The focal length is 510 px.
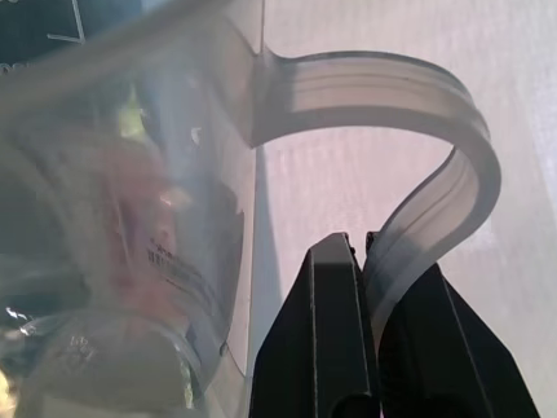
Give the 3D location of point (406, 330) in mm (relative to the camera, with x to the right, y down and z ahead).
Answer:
(18, 17, 71)

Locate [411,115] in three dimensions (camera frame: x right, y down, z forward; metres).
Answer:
(0.019, -0.013, 0.072)

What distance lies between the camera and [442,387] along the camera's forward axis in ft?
0.207

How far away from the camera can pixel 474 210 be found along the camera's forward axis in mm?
71

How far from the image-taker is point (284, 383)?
0.061m

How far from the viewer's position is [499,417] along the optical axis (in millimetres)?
60

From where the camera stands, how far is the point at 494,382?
0.206 feet

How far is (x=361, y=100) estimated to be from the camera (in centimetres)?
7.3

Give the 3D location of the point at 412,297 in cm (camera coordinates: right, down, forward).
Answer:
(1.9, 1.3, 7.3)

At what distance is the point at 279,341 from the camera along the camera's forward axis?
66mm

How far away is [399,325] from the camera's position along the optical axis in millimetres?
72

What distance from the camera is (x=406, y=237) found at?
7.3 centimetres
